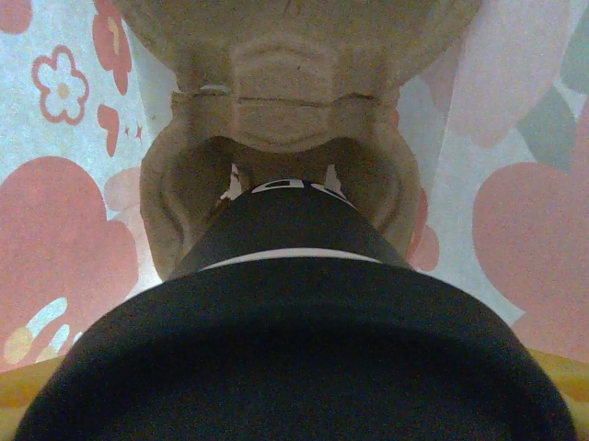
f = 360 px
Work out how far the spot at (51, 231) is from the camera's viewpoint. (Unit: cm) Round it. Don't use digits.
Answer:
Nineteen centimetres
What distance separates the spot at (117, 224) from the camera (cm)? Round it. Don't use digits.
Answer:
Nineteen centimetres
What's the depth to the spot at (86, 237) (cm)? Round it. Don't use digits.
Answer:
Nineteen centimetres
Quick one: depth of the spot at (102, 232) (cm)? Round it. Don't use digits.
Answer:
Nineteen centimetres
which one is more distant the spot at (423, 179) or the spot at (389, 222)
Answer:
The spot at (423, 179)
